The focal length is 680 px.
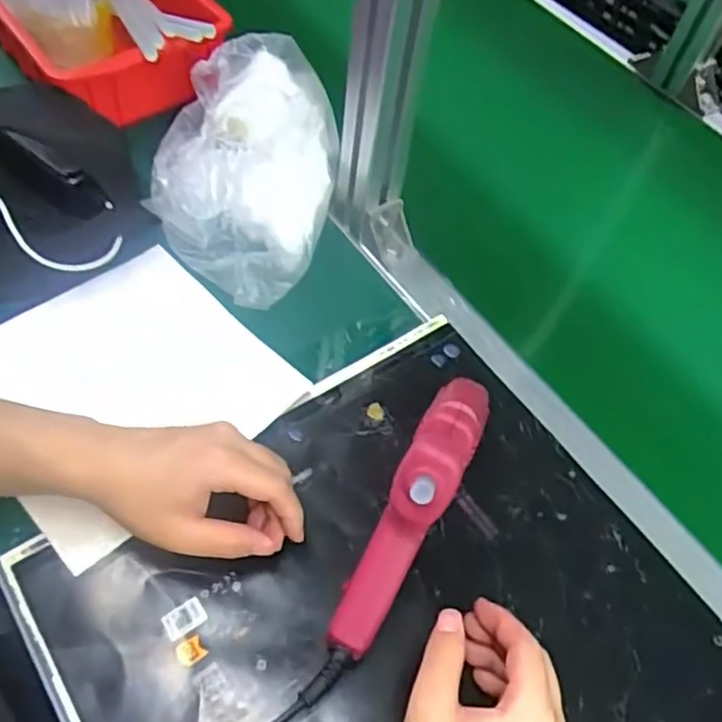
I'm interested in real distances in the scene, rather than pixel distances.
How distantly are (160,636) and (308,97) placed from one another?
0.420m

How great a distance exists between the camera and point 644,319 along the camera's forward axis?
0.898 meters

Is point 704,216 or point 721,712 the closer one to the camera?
point 721,712

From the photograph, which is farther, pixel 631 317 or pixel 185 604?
pixel 631 317

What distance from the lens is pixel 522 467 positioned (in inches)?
18.97

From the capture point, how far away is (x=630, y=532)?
0.467 metres

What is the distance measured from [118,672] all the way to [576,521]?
0.308 meters

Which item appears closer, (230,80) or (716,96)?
(230,80)

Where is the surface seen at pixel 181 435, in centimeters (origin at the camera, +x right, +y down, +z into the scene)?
(-10.3, 4.3, 39.0)

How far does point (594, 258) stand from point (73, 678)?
78.6cm

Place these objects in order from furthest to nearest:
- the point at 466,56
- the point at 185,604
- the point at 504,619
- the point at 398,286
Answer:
1. the point at 466,56
2. the point at 398,286
3. the point at 185,604
4. the point at 504,619

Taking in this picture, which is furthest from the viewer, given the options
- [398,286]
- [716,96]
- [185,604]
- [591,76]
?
[591,76]

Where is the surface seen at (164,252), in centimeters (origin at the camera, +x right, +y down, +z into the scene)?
(-16.5, -9.0, 56.5)

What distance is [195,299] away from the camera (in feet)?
2.024

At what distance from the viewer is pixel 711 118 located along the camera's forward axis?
738 mm

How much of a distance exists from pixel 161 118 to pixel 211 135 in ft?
0.213

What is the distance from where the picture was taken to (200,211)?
54.1cm

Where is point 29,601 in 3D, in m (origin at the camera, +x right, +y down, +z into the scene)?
(-0.200, 0.145, 0.408)

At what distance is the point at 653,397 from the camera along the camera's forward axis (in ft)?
3.030

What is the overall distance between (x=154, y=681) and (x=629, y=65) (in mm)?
792

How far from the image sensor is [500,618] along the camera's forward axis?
37.7 centimetres

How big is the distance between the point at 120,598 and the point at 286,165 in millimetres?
350

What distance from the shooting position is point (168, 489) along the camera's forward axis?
382mm
